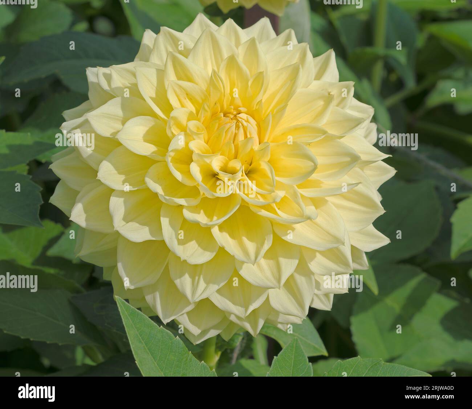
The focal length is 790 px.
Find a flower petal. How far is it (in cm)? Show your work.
Position in the image: (201, 275)
Edge pixels: (174, 281), (234, 267)
Apparent span = √((234 − 174)² + (281 − 267)²) = 62 px
True span ≈ 3.3 cm
Depth = focal length × true span ÷ apparent span = 790 × 3.3 ÷ 62 = 42.0 cm
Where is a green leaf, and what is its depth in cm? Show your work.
Position in the image: (68, 58)
Edge pixels: (6, 68), (138, 45)
Apparent span = √((138 − 6)² + (68 − 45)²) = 134 px
True span ≈ 9.9 cm
Depth = focal length × true span ÷ apparent span = 790 × 9.9 ÷ 134 = 58.4 cm
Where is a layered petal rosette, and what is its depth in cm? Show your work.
Position in the image: (223, 177)
Edge pixels: (62, 128), (386, 239)
Apparent span = √((386 − 62)² + (239 − 128)²) = 342 px
True span ≈ 18.9 cm
Depth = focal length × true span ÷ apparent span = 790 × 18.9 ÷ 342 = 43.7 cm
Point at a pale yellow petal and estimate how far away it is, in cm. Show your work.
Position in the image: (316, 229)
Edge pixels: (277, 233), (343, 223)
Apparent span = √((343 − 277)² + (233 − 223)²) = 67 px
True span ≈ 3.6 cm
Depth = focal length × true span ÷ apparent span = 790 × 3.6 ÷ 67 = 42.4 cm
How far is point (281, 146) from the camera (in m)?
0.440
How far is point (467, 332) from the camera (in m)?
0.611
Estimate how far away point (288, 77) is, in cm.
44.8
